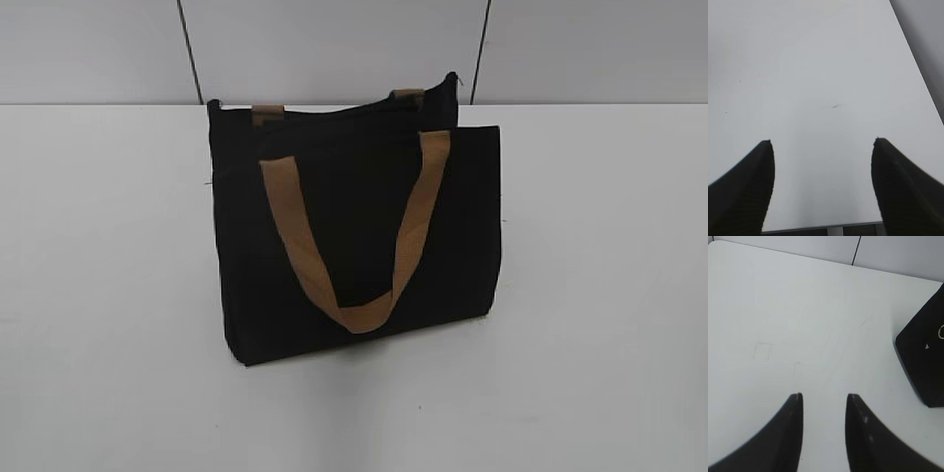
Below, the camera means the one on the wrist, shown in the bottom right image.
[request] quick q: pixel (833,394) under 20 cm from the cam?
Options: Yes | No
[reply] No
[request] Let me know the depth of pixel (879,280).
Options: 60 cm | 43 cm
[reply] 60 cm
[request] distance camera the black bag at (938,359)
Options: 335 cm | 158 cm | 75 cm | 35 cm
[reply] 35 cm
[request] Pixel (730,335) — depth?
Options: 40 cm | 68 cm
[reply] 40 cm
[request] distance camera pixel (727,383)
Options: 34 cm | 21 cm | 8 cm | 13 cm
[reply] 34 cm
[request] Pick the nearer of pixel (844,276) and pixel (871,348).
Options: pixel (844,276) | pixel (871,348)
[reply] pixel (871,348)
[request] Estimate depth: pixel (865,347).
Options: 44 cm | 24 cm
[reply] 44 cm
